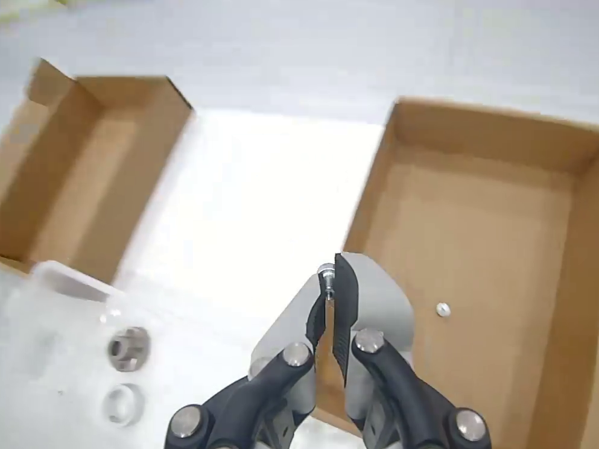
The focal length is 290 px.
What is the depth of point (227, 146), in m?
0.425
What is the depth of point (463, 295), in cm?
30.0
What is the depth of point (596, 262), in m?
0.241
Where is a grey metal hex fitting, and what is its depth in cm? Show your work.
Position in the image: (128, 349)
Edges: (122, 330), (137, 369)
Size in pixels = √((137 − 122)² + (369 − 330)²) = 42 px
Physical size ≈ 5.1 cm
Distance = focal length × physical size ÷ size in pixels = 290 × 5.1 ÷ 42 = 35.2 cm
